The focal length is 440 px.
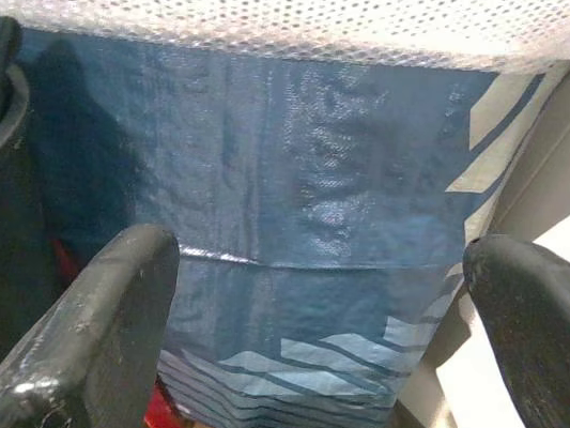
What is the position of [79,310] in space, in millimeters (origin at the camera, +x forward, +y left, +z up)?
(63, 30, -14)

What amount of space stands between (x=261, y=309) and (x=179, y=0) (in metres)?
0.301

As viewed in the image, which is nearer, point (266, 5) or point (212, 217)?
point (266, 5)

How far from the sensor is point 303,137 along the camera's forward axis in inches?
13.62

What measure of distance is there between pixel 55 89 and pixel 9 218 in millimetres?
126

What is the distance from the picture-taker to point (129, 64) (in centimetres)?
30.3

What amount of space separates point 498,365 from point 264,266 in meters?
0.339

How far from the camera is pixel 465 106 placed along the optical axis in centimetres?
35.3

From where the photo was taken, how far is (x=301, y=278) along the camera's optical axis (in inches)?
16.99

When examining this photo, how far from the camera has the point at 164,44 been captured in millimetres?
291

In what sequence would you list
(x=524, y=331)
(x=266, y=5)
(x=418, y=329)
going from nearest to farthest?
(x=524, y=331) < (x=266, y=5) < (x=418, y=329)

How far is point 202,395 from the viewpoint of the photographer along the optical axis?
57.1 cm

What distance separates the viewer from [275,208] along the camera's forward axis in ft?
1.258

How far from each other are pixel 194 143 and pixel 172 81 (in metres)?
0.053

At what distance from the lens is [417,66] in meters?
0.318

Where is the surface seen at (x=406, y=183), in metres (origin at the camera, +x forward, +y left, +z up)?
(0.391, -0.110, 0.028)

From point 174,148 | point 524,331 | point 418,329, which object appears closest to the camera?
point 524,331

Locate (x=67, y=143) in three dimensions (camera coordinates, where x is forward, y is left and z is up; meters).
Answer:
(0.348, 0.176, 0.057)

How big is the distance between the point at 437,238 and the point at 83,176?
33.5 centimetres

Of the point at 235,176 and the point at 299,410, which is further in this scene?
the point at 299,410

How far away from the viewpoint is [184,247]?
15.93 inches

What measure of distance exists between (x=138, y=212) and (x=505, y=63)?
0.326 meters

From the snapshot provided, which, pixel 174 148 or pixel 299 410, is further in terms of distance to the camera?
pixel 299 410
